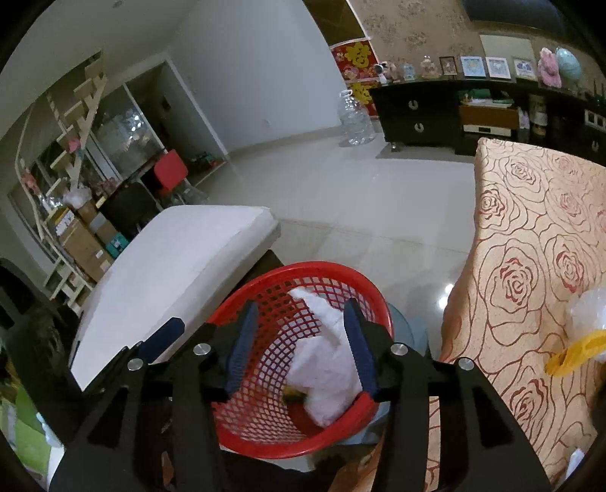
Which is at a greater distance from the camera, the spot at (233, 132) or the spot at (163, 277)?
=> the spot at (233, 132)
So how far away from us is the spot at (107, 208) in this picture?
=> 65.2 inches
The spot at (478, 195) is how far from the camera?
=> 12.1 inches
